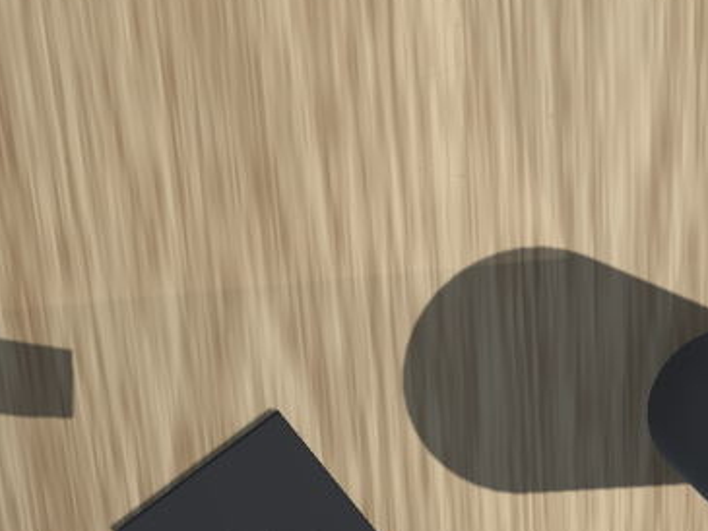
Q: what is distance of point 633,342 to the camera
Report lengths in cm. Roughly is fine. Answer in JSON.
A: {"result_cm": 22}
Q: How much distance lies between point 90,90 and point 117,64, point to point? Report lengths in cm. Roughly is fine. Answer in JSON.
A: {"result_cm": 1}
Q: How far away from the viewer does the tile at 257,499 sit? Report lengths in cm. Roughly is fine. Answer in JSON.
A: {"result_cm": 21}
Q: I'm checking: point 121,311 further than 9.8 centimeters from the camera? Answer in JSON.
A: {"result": true}
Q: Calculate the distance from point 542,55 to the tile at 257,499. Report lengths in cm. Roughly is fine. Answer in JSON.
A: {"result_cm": 17}
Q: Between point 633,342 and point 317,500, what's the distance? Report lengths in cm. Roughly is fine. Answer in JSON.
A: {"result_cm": 12}
